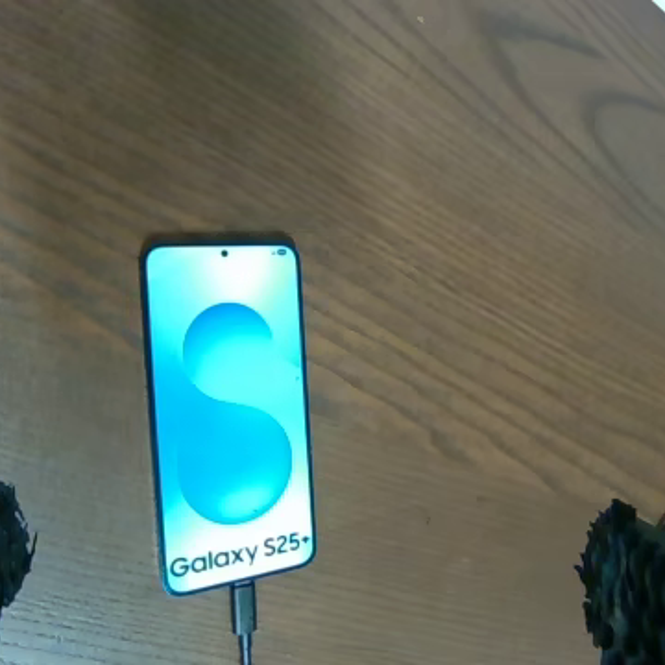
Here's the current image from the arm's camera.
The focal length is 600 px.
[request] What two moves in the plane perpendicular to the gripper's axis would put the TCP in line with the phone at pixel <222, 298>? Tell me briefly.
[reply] Shift 3.7 cm to the left and 3.4 cm down.
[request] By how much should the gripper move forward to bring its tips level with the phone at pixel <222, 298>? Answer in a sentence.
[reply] Measured along the approach axis, the fingertips are short of the phone at pixel <222, 298> by 18.1 cm.
